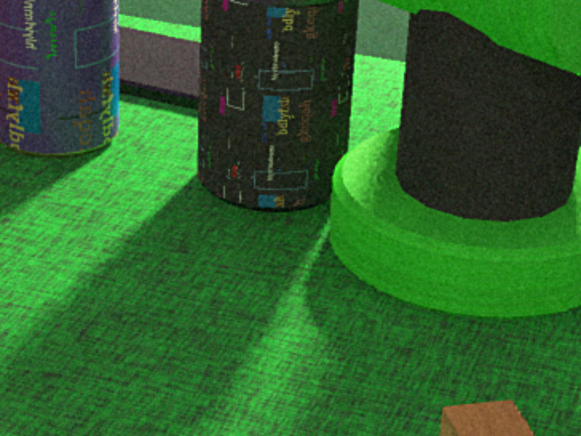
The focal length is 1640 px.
What's the distance from my viewpoint to the spot at pixel (350, 93), in cm? Round it. Answer in JSON.
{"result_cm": 78}
For this image, determine the depth of the can at (51, 19). Give it in cm. Round it. Answer in JSON.
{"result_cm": 79}
Please compute the straight-line distance between the spot at pixel (286, 203) and the can at (51, 19). Give it in cm. Round it. Answer in JSON.
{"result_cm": 14}
The spot at pixel (286, 203) — depth, in cm? Round it. Answer in JSON.
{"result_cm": 78}
How far is the spot at pixel (441, 297) from me, looking through this camera, in cm? Round it. Answer in JSON.
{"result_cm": 70}
Determine whether the spot at pixel (492, 237) is positioned at a distance of less than 170 cm from the camera. Answer in JSON.
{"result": true}
Can you tell how far the spot at pixel (508, 315) is from the camera, in cm? Round it. Answer in JSON.
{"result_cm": 70}
For my depth test, please say which of the spot at pixel (193, 37) and the spot at pixel (545, 103) is the farther object. Answer in JSON.
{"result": "spot at pixel (193, 37)"}
